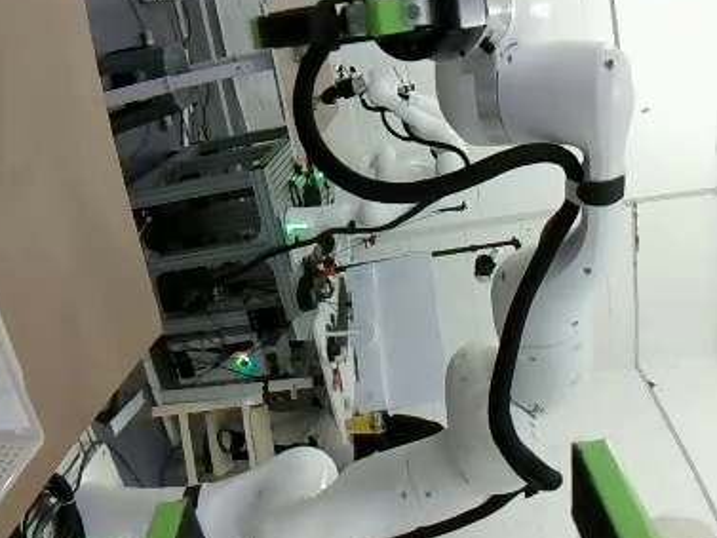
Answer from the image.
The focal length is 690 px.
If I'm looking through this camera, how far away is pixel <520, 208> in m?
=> 3.92 metres
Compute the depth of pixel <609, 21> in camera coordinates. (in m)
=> 3.59 metres
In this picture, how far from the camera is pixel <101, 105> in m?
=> 0.96 metres
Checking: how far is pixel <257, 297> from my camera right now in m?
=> 2.83 metres
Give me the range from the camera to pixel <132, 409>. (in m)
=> 2.63 metres
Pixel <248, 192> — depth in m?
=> 2.69 metres
